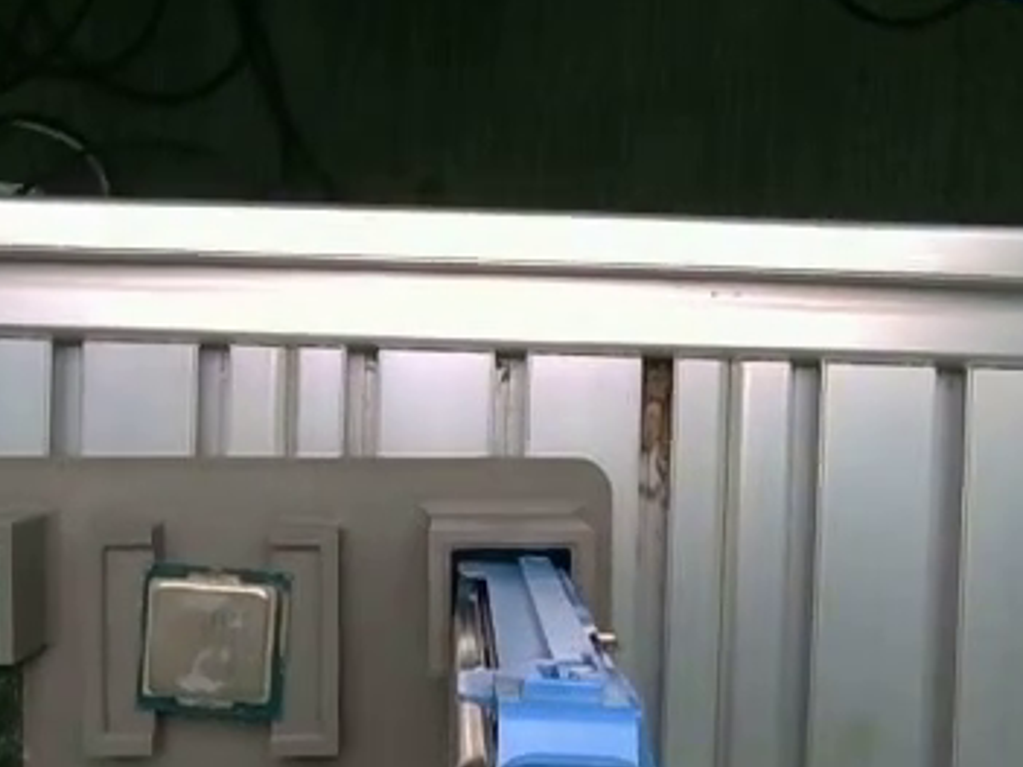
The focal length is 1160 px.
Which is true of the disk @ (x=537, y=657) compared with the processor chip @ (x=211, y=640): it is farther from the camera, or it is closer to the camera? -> Closer.
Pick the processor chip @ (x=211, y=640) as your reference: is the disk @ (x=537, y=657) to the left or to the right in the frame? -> Right.
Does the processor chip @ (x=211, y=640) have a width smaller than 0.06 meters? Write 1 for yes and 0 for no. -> 1
